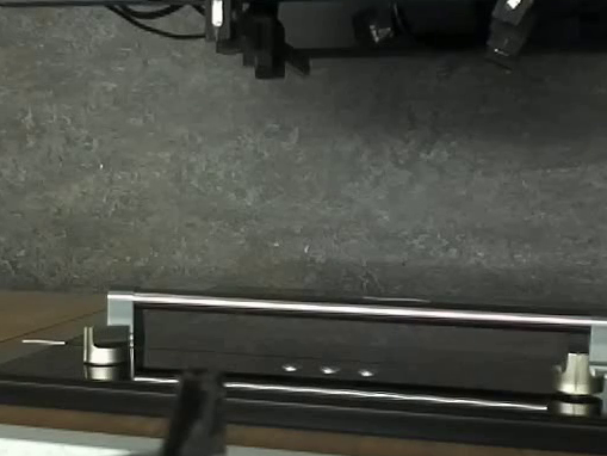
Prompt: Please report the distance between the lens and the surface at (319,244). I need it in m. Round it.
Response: 1.4

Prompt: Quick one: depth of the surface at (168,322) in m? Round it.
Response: 0.8

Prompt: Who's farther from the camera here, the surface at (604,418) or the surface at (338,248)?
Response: surface at (338,248)

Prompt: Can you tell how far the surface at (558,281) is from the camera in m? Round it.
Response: 1.3

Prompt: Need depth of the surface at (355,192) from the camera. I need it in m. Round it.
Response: 1.4

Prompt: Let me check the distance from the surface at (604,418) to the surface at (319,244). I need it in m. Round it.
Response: 0.8

